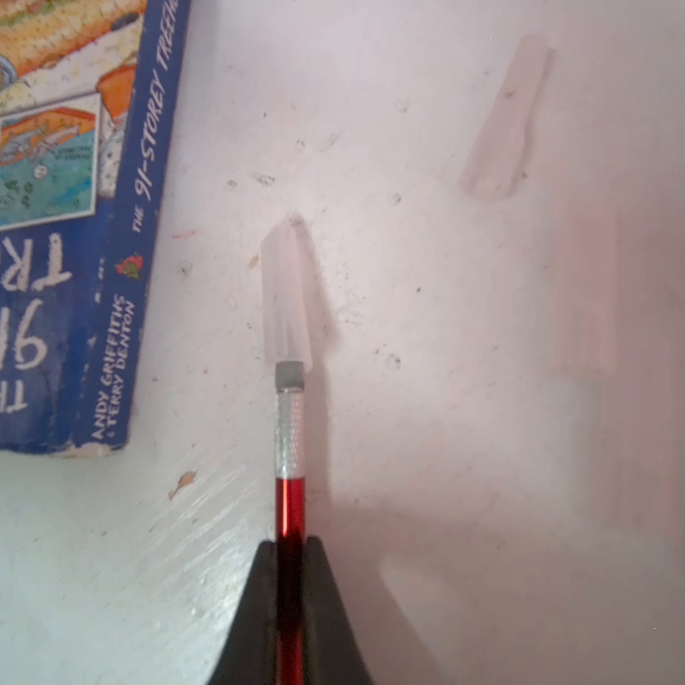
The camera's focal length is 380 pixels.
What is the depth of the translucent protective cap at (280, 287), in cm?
11.7
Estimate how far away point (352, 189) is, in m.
0.119
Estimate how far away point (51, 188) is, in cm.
11.7
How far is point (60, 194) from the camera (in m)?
0.117
